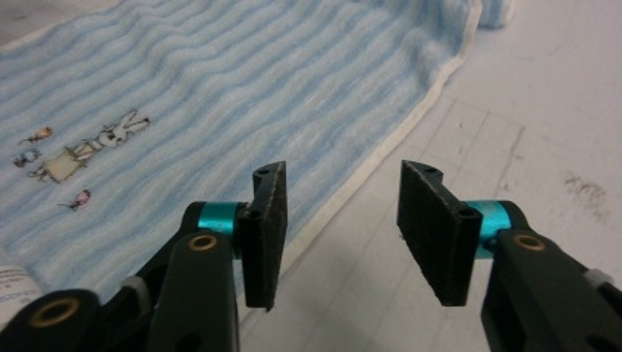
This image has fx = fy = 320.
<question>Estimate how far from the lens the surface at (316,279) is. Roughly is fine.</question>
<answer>The camera is 13 centimetres from the surface at (316,279).</answer>
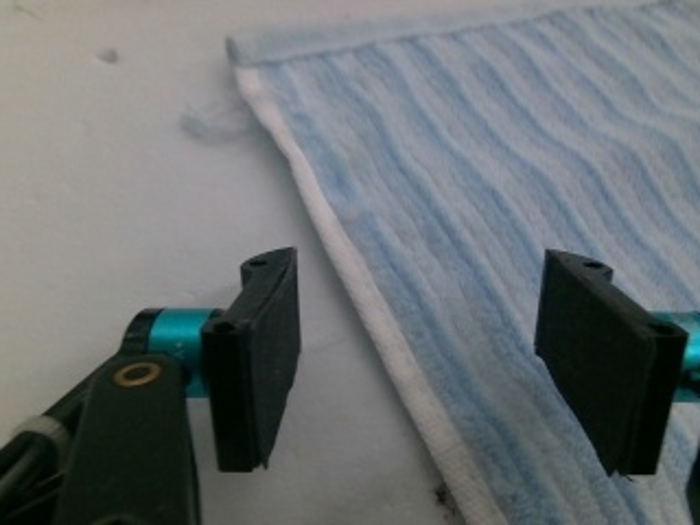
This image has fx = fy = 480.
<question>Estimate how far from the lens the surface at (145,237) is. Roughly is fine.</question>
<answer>The camera is 12 centimetres from the surface at (145,237).</answer>
